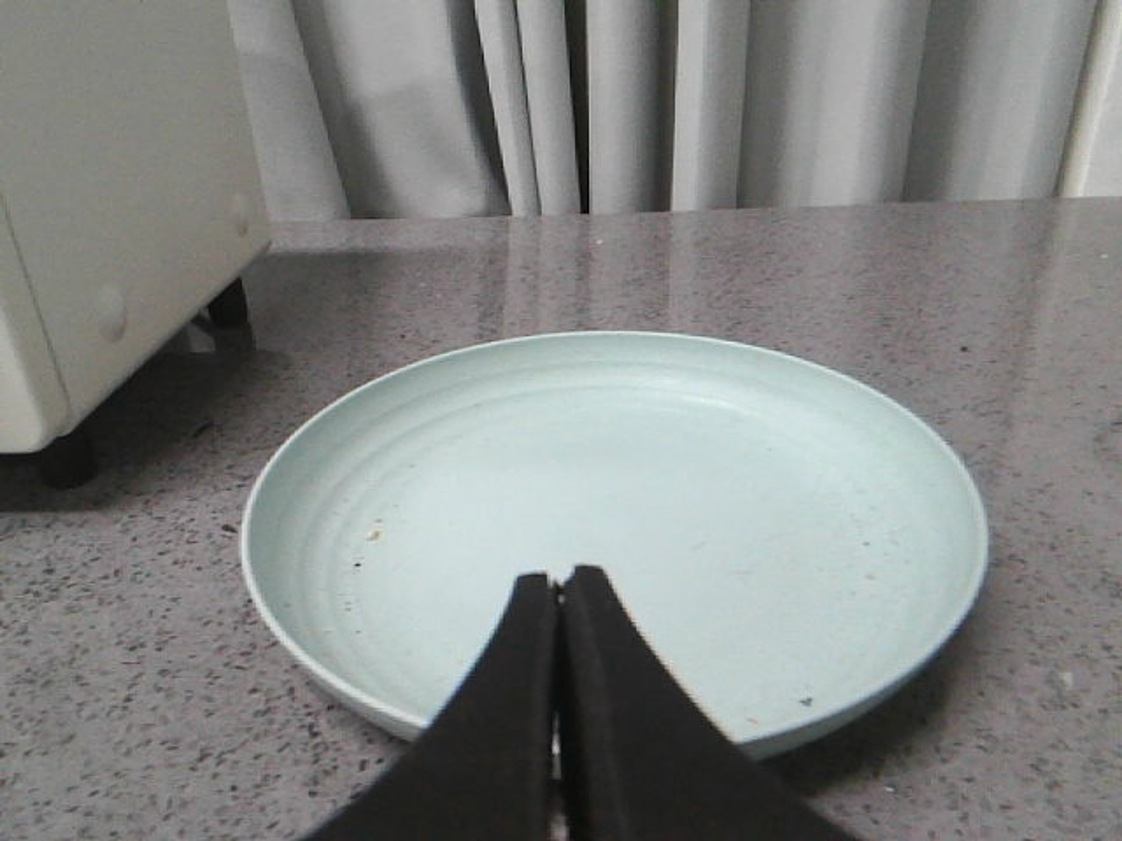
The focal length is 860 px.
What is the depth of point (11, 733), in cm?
20.4
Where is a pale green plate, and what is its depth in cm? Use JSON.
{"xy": [784, 530], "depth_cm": 25.7}
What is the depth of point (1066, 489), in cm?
27.7
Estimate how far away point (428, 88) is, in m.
0.583
